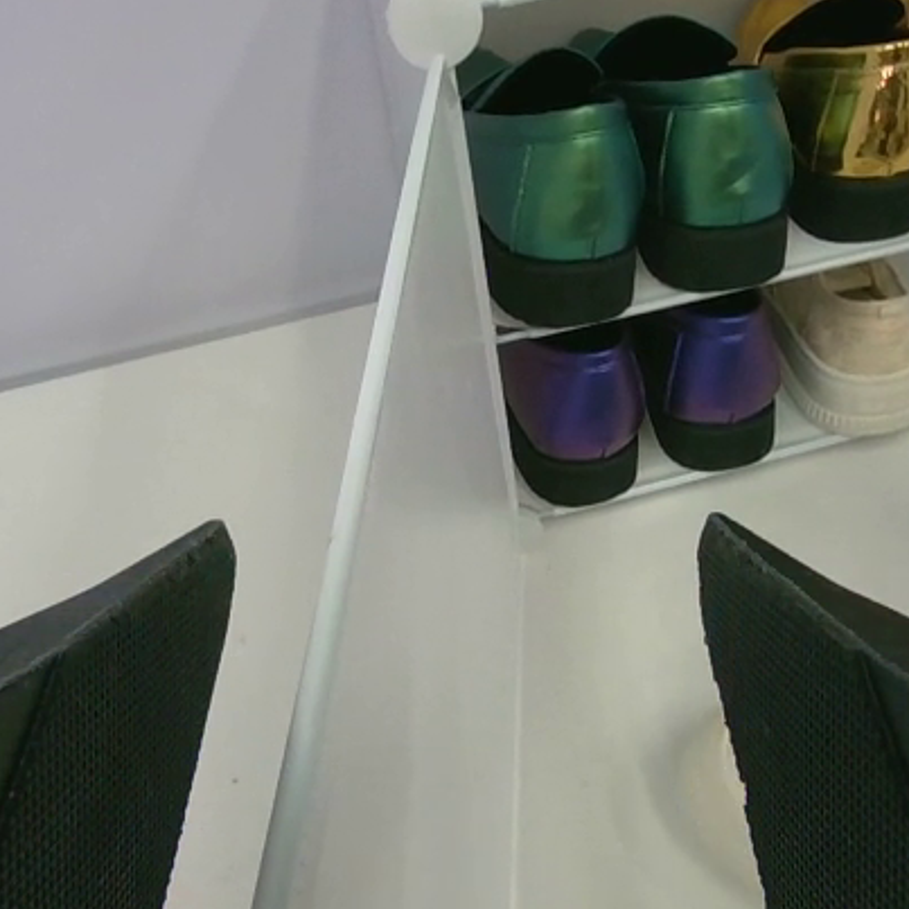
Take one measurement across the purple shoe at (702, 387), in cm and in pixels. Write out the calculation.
True span ≈ 7.9 cm
Edges: (648, 401), (780, 369)
Apparent span = √((780 - 648)² + (401 - 369)²) = 136 px
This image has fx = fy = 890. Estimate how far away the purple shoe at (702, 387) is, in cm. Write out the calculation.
Distance from the camera = focal length × true span / apparent span = 890 × 7.9 / 136 = 51.7 cm
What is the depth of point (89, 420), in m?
0.677
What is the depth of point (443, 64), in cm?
30.8
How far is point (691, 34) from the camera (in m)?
0.484
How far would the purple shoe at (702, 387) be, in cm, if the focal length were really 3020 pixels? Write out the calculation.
Distance from the camera = focal length × true span / apparent span = 3020 × 7.9 / 136 = 175.4 cm
